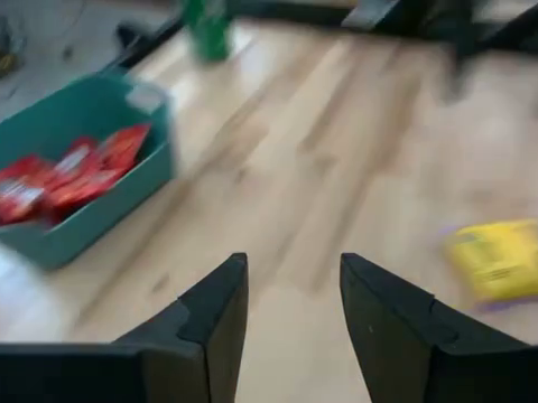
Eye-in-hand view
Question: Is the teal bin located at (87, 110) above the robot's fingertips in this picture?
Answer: yes

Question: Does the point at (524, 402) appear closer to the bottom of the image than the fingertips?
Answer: yes

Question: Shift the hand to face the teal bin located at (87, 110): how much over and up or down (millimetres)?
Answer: 210 mm left, then 16 mm up

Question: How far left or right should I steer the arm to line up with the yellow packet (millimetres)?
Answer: 171 mm right

